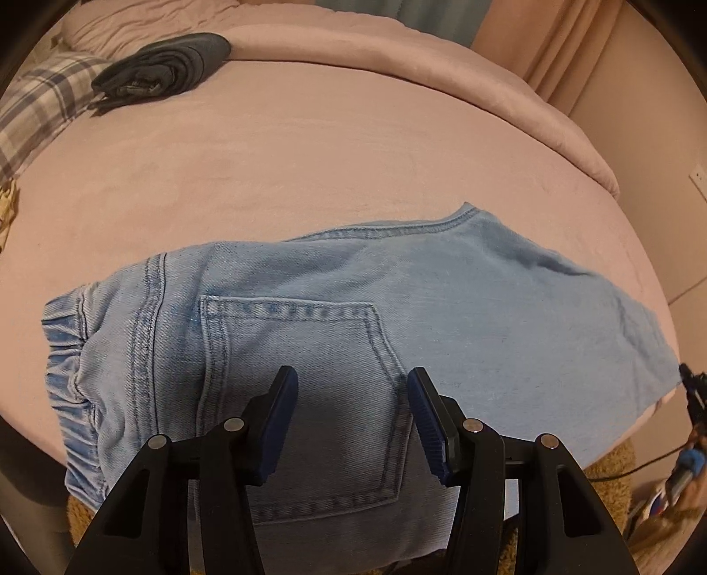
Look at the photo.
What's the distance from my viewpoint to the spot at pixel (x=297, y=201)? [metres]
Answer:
0.185
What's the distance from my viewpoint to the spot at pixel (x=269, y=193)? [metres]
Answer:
0.184
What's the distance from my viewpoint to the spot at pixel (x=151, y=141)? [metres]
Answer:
0.197
